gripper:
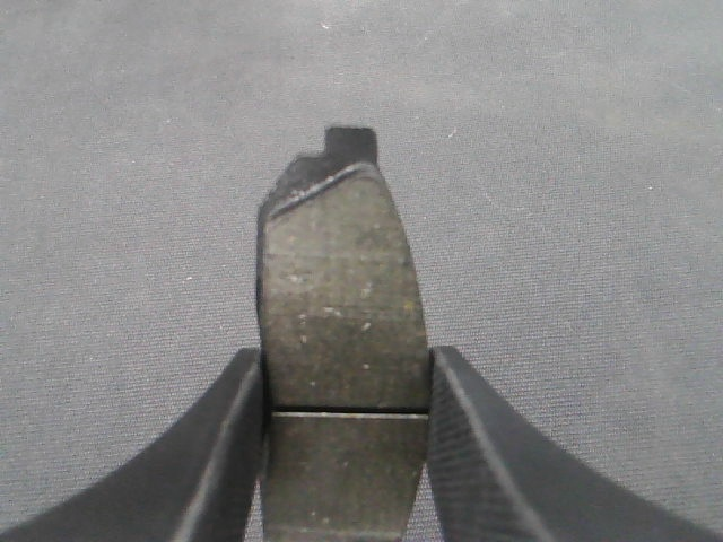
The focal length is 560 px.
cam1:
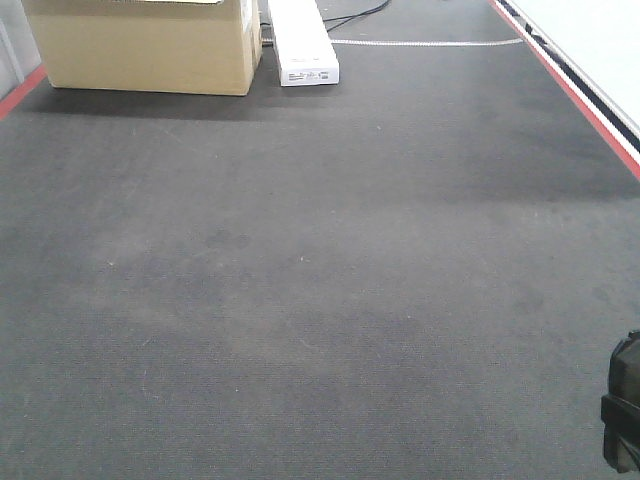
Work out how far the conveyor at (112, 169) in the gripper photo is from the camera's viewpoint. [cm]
34.6
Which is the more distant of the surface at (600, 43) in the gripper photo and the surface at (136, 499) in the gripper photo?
surface at (600, 43) in the gripper photo
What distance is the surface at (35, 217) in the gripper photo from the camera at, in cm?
32.6
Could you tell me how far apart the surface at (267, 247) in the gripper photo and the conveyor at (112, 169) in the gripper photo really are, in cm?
27.0
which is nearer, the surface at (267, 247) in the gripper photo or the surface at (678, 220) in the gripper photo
surface at (267, 247) in the gripper photo
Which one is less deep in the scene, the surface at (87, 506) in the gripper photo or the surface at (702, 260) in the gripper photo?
surface at (87, 506) in the gripper photo
